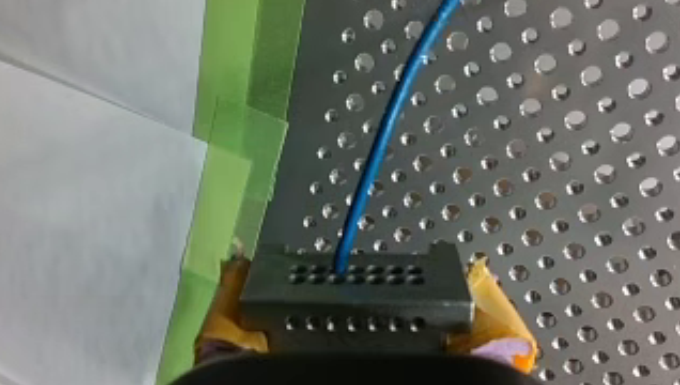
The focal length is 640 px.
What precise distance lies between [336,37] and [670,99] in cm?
14.9

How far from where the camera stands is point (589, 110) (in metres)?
0.284

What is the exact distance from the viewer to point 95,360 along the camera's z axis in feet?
1.413

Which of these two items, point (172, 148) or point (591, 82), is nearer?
point (591, 82)

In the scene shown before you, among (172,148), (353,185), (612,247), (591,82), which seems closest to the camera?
(591,82)

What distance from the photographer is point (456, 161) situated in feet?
1.013

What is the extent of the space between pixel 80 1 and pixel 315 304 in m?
0.289

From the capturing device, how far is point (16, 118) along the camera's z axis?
38.3 centimetres

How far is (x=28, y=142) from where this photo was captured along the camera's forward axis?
1.268 ft

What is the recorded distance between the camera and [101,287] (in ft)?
1.337

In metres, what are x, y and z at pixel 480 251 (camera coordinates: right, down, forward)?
(0.070, 0.029, 0.320)

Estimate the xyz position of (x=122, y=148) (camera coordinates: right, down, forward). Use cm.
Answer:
(-12.2, -2.5, 36.5)

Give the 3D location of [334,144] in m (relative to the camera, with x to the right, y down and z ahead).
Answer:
(-0.003, -0.024, 0.324)

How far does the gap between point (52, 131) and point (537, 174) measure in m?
0.272

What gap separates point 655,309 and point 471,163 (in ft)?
0.363

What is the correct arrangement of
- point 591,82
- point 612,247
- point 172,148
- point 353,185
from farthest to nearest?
point 172,148 > point 353,185 > point 612,247 > point 591,82

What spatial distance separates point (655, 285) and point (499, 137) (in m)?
0.101

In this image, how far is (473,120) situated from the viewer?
0.984 ft

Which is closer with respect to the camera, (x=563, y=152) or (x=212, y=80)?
(x=563, y=152)

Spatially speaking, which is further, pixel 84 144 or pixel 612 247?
pixel 84 144

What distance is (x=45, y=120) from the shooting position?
37.6 centimetres

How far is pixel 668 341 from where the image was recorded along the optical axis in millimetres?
308

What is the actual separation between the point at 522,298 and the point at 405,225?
6.9 cm
